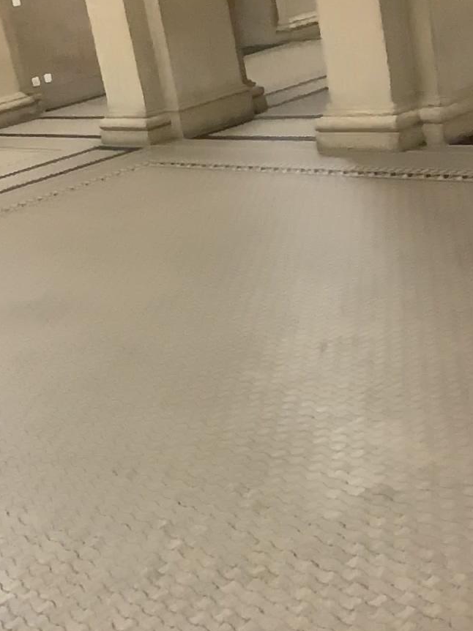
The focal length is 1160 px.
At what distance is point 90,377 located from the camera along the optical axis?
4.09 m

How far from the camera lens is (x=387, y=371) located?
3.66 meters

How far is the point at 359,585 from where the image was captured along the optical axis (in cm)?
250

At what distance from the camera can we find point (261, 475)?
3115mm

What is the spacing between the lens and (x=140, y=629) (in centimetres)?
249

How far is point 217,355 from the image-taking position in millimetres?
4087

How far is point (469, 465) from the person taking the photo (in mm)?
2951

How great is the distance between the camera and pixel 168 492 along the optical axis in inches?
123
